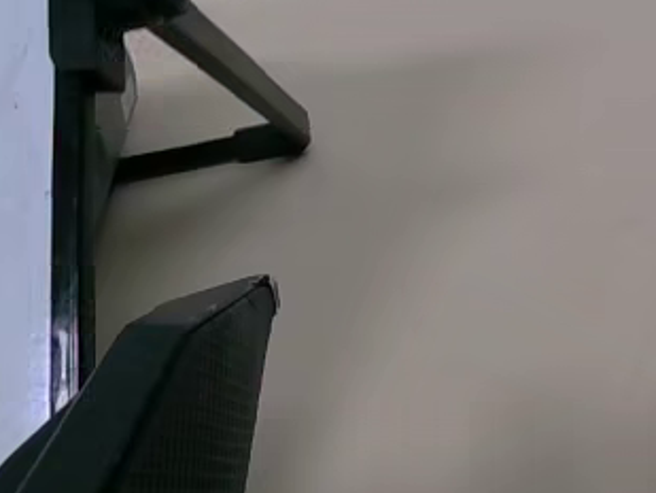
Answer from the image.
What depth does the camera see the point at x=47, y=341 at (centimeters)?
13.9 cm
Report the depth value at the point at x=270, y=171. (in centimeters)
26.1 cm
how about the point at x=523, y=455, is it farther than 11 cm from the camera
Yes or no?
yes
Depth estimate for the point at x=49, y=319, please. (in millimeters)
138 mm
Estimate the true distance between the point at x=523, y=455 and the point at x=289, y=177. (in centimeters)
12.5 cm
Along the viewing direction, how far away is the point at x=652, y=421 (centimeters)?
15.4 cm
